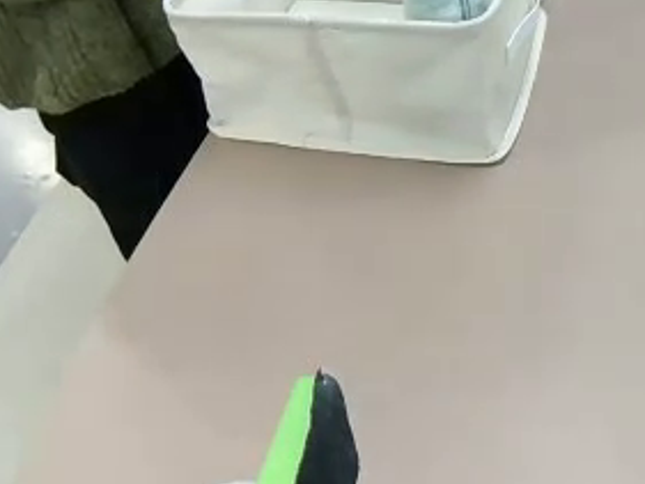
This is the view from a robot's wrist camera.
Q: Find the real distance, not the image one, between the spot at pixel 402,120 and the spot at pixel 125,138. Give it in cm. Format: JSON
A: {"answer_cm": 36.6}
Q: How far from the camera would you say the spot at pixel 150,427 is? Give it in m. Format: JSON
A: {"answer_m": 0.576}
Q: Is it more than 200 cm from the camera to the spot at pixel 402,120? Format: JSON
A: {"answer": false}
